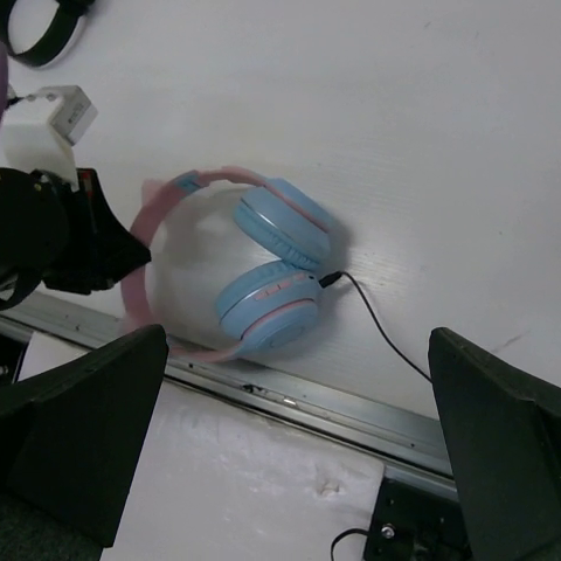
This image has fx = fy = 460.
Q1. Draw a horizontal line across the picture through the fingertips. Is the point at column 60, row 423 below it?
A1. yes

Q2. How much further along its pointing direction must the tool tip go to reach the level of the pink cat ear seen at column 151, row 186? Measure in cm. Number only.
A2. 30.6

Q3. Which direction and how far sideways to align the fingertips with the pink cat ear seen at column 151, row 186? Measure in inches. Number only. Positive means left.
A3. +6.6

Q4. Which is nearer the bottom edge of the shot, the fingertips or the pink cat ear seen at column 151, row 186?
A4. the fingertips

